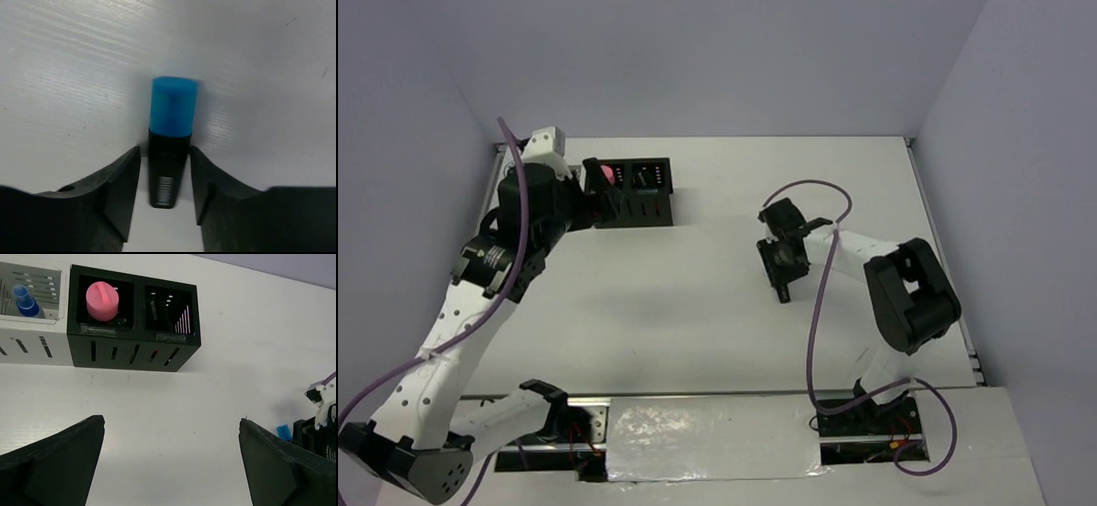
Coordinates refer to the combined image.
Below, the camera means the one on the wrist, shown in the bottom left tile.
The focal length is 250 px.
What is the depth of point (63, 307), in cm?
32.4
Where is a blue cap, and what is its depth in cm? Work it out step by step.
Position in the image: (25, 301)
Edges: (16, 285), (33, 316)
Span in the image = sqrt((33 - 16)**2 + (316 - 285)**2) = 35 px
Real span ~ 4.2 cm
Depth = focal length * real span / span in the image = 250 * 4.2 / 35 = 30.0 cm
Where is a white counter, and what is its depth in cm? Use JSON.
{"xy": [186, 405], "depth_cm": 48.6}
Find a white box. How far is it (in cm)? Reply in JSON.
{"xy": [15, 345], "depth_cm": 34.1}
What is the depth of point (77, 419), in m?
0.417
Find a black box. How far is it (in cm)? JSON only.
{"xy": [113, 354], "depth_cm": 39.3}
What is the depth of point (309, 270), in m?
0.647
